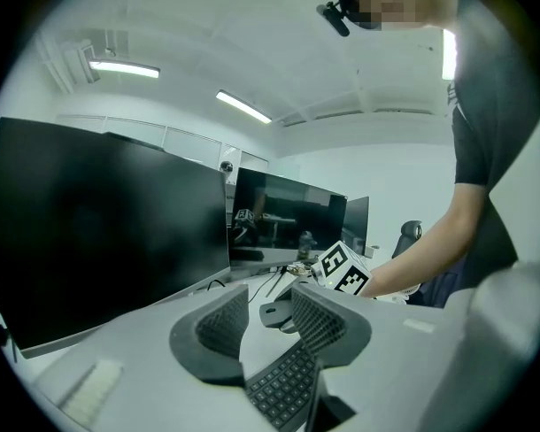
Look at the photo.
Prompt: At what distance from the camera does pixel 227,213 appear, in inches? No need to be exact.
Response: About 18 inches.

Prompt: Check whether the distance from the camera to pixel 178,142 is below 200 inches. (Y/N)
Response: Y.

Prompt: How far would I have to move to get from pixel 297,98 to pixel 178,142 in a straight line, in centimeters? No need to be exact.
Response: Around 269 centimeters.

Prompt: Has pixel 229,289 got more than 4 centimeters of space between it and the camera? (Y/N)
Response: Y.

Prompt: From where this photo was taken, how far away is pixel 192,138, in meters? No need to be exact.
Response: I'd estimate 2.32 meters.

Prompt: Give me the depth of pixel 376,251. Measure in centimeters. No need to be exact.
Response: About 124 centimeters from the camera.

